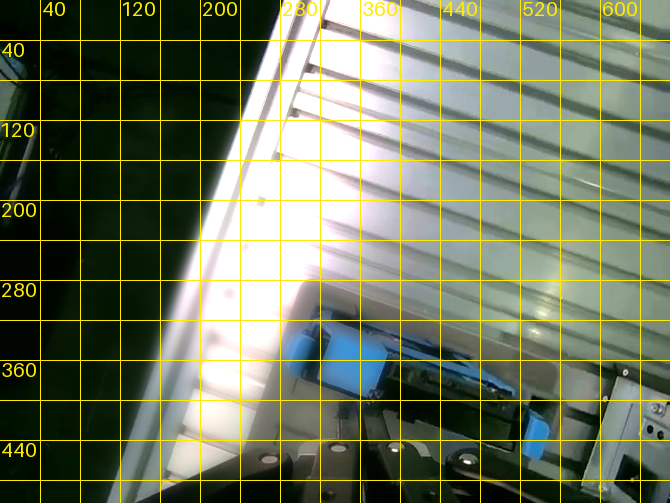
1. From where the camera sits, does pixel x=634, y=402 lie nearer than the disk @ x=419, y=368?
no
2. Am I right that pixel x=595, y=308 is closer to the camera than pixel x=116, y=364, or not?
yes
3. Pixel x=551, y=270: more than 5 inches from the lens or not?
yes
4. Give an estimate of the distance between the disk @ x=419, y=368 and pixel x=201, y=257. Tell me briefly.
About 8.7 inches.
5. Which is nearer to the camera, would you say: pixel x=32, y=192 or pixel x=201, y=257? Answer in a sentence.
Pixel x=201, y=257 is nearer.
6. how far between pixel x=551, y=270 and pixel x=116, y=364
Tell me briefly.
44.4 inches or so.
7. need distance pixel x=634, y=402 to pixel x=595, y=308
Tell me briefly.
Somewhere around 3.0 inches.
